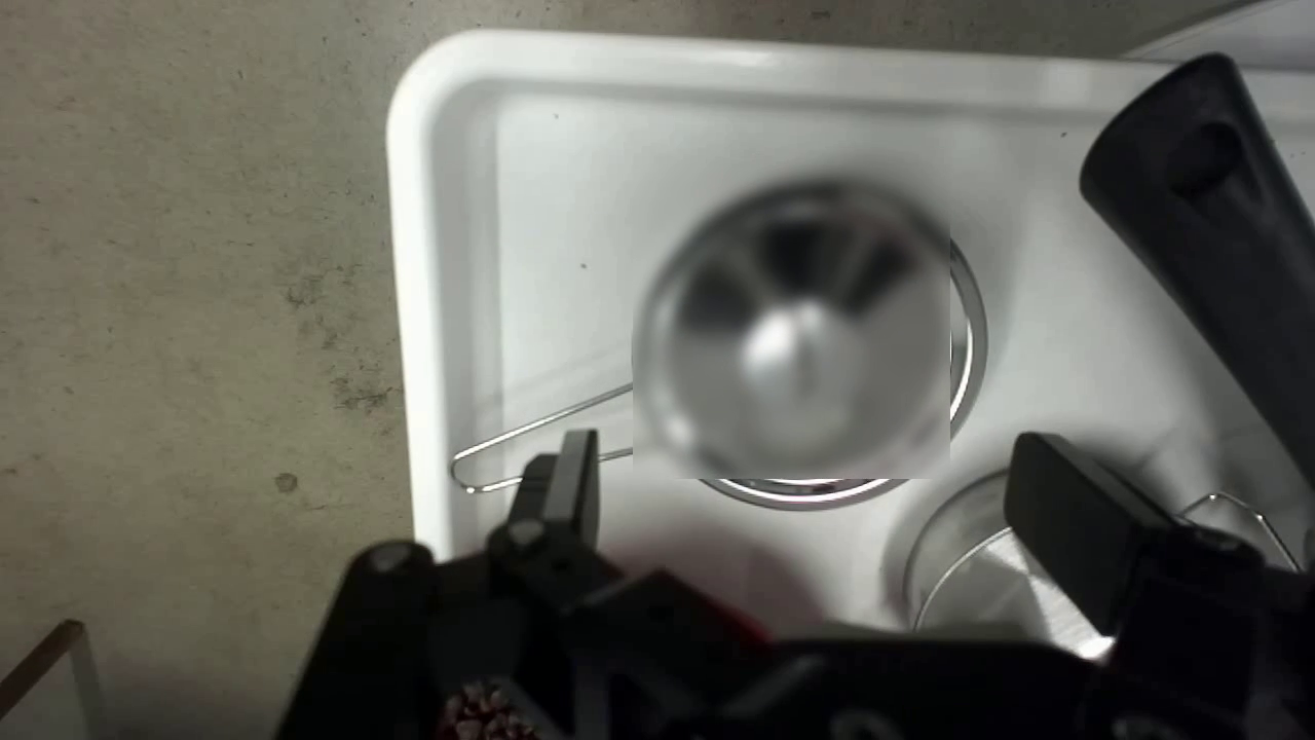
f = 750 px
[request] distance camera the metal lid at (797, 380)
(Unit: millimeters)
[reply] ~222 mm.
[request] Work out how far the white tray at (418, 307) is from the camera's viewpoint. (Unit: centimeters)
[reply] ~22.4 cm.
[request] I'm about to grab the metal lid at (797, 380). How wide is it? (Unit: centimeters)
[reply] ~9.0 cm.
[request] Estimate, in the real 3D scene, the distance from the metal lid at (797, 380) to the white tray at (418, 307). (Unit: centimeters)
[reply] ~11.4 cm.
